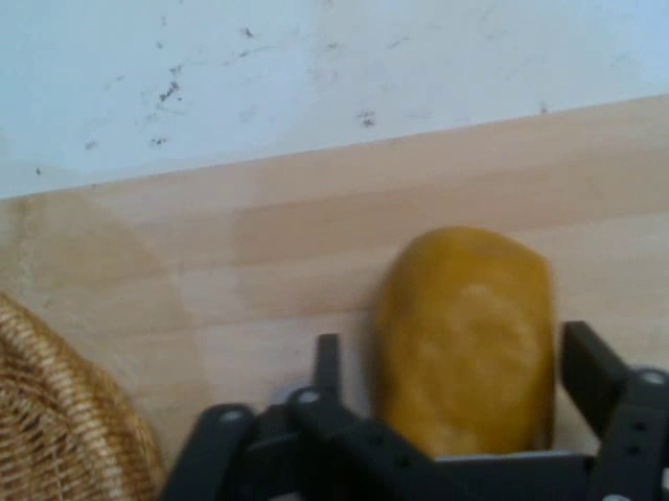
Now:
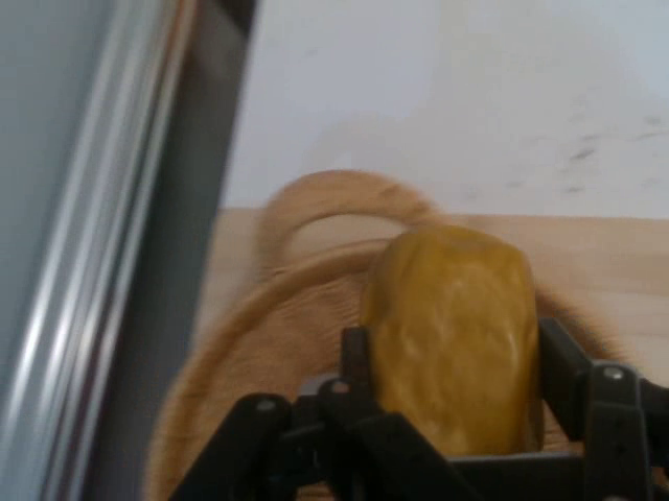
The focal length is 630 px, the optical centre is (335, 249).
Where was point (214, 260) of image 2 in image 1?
out of view
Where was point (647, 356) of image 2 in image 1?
[229, 359]
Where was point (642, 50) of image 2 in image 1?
out of view
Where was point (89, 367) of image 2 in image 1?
out of view
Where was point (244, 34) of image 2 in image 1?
out of view
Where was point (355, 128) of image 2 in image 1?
out of view
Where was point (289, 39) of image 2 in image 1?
out of view
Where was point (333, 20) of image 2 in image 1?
out of view
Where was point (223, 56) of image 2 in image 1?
out of view
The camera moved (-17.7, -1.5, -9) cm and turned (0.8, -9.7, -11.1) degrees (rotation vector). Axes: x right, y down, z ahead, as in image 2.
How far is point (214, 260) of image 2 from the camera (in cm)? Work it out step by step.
Same point in image 1: out of view, so can't triangulate
Estimated depth ~ 38.3 cm
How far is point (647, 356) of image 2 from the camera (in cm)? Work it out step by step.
Same point in image 1: (229, 359)
Lens distortion: small
With the camera's turn undone = (229, 359) rotated by (-0.8, 9.7, 11.1) degrees = (316, 354)
Parallax in x = 316 - 647 = -331 px
Pixels from centre = 316 - 335 = -19 px
Depth = (focal length * move right - pixels from centre * move ahead) / parallax = (630 * (-17.7) - (-19) * (-9)) / (-331) = (-11151 - 171) / (-331) = -11322 / (-331) = 34.2 cm
